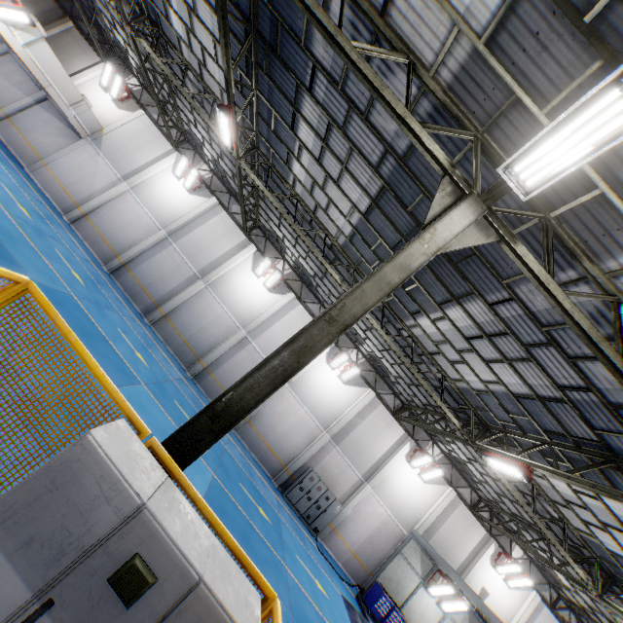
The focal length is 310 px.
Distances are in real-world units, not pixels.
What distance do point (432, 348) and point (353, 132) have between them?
8348 mm

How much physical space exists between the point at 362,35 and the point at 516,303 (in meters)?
6.85

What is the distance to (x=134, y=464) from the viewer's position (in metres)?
2.56

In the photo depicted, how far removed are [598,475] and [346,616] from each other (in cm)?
1080

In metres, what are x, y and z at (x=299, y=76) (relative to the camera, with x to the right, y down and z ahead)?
(-0.34, -6.49, 8.60)

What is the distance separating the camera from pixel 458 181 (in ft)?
17.7

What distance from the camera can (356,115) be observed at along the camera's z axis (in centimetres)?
785

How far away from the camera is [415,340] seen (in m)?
12.9

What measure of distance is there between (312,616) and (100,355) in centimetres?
1043

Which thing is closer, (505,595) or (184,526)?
(184,526)

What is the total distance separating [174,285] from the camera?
62.8 feet

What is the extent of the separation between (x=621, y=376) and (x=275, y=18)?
10.8 metres

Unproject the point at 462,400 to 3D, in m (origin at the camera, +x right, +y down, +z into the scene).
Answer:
(6.26, 3.69, 12.89)

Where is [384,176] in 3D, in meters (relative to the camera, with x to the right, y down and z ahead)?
(1.97, -3.67, 8.47)

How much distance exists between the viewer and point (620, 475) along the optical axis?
28.1 feet

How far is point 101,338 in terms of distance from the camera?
10.6 metres

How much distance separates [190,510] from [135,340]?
1305 centimetres

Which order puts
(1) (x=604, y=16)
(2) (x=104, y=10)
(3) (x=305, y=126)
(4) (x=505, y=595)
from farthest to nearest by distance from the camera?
(4) (x=505, y=595) > (2) (x=104, y=10) > (3) (x=305, y=126) > (1) (x=604, y=16)

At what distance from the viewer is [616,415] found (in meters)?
7.30

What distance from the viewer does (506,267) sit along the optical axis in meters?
7.17

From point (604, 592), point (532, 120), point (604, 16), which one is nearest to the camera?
point (604, 16)

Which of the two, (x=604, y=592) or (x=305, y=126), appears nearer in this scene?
(x=305, y=126)

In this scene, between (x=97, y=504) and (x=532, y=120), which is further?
(x=532, y=120)
